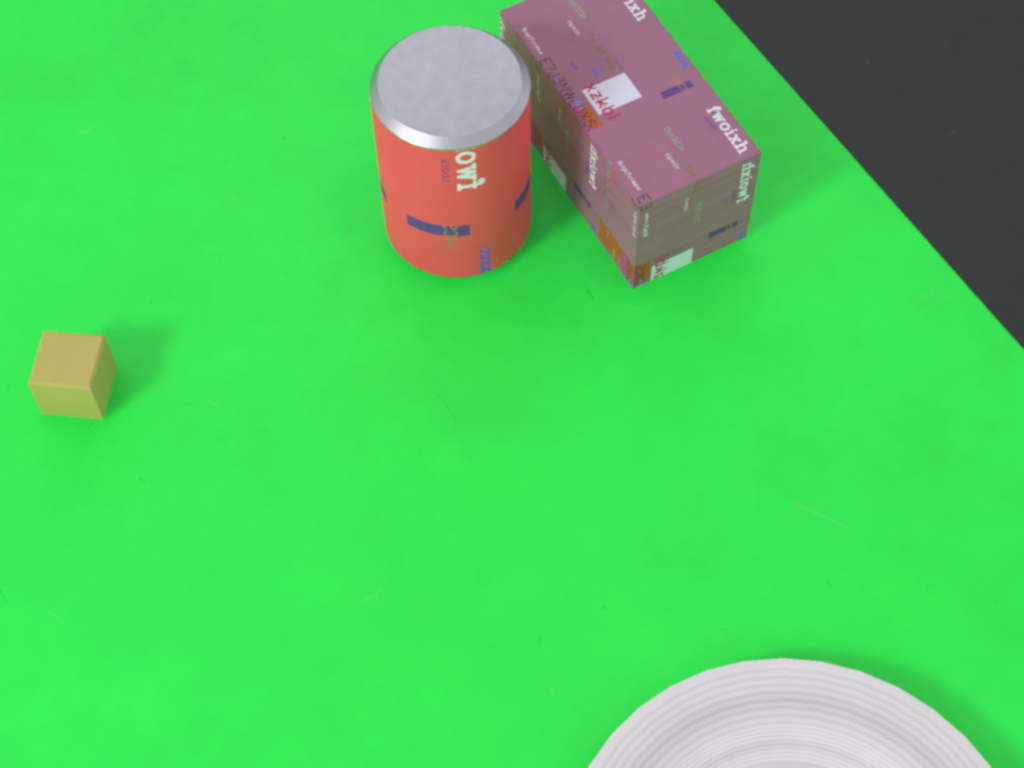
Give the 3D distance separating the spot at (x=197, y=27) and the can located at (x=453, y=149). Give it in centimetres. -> Best guess: 24.9 cm.
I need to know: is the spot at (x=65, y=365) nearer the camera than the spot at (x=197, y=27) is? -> yes
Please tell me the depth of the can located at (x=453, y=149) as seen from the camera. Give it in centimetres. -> 78.8 cm, roughly.
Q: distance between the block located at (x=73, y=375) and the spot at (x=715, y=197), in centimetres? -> Somewhere around 31.4 cm.
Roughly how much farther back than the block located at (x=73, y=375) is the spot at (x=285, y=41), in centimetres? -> The spot at (x=285, y=41) is farther by 14.3 cm.
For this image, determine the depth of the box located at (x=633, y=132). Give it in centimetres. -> Estimated at 83.8 cm.
